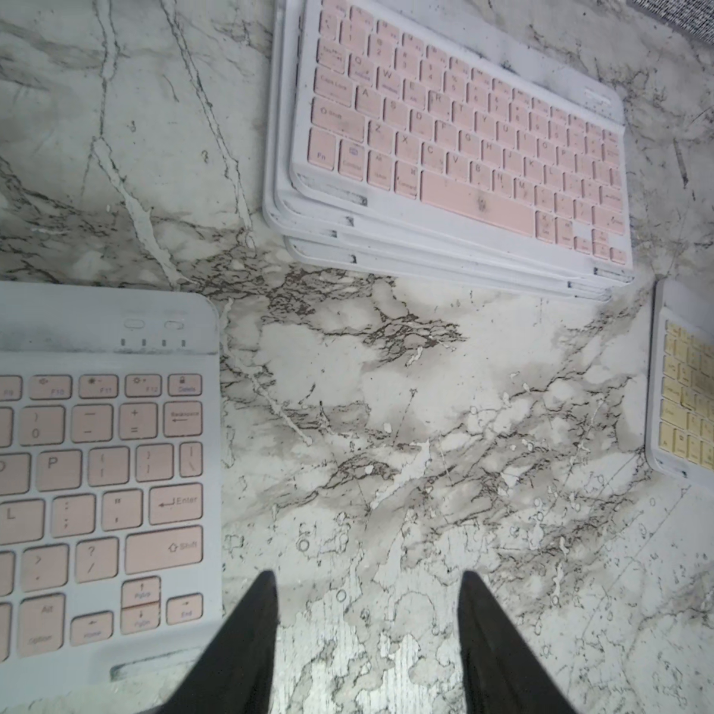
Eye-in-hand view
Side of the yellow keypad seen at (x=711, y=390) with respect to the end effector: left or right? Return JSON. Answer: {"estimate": "right"}
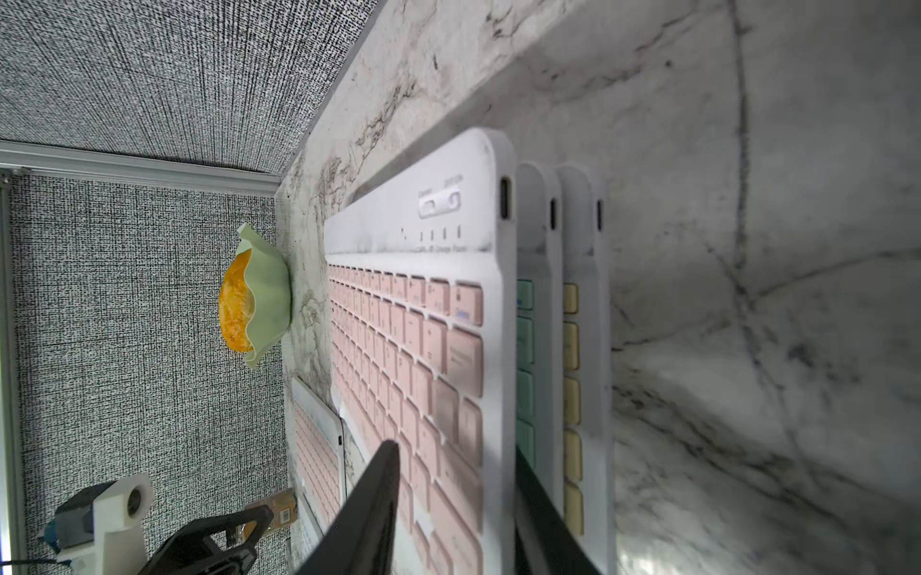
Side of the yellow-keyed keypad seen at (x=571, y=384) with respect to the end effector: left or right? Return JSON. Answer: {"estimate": "right"}
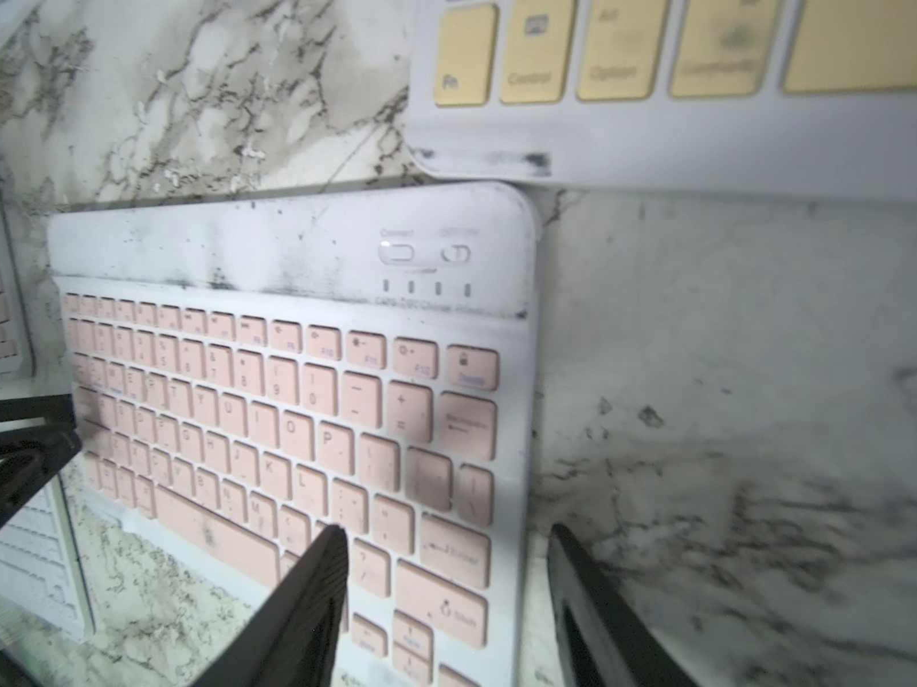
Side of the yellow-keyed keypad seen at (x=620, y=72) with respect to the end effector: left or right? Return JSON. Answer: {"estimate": "right"}
